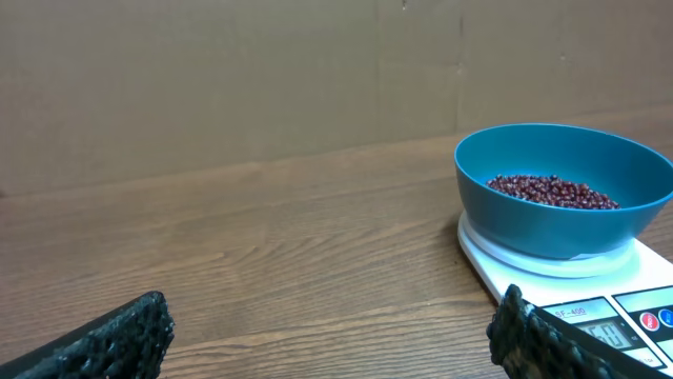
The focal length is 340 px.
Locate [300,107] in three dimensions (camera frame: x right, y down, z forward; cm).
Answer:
(-6.4, -14.0, 58.2)

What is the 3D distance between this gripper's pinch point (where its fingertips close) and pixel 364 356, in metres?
0.196

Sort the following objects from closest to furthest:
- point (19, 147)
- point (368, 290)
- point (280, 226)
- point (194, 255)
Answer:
point (368, 290), point (194, 255), point (280, 226), point (19, 147)

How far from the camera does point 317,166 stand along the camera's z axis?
56.7cm

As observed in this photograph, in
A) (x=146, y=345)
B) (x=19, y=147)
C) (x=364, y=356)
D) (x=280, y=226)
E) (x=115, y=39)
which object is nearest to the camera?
(x=146, y=345)

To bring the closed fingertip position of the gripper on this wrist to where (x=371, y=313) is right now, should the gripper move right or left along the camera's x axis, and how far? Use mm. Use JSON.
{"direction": "right", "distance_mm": 31}

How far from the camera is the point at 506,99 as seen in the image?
2.062 feet

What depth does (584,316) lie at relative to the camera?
10.05 inches

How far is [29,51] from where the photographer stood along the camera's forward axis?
19.20 inches

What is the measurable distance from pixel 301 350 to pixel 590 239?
236mm

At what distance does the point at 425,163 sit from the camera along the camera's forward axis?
0.540 meters

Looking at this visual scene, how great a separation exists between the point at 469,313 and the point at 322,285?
0.135 meters

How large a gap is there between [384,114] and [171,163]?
383 millimetres

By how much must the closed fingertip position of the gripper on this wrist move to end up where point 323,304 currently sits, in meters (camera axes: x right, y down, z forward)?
(-0.012, 0.072, 0.219)

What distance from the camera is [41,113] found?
1.732 ft

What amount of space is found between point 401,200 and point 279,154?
260 mm

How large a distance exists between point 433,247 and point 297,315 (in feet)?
0.525

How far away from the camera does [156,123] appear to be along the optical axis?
1.838 feet

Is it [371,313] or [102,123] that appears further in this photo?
[102,123]

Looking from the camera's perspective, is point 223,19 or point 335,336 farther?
point 223,19

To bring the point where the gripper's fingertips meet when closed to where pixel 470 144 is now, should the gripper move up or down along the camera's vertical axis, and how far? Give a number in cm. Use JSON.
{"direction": "up", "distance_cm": 8.1}

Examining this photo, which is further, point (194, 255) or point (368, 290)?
point (194, 255)

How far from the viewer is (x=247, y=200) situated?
493mm

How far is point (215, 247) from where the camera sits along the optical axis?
403 millimetres

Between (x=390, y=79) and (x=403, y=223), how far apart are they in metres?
0.287

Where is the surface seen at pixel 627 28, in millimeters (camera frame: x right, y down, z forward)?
(509, -283, 596)

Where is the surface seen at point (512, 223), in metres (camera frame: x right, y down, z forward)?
(0.137, 0.026, 0.268)
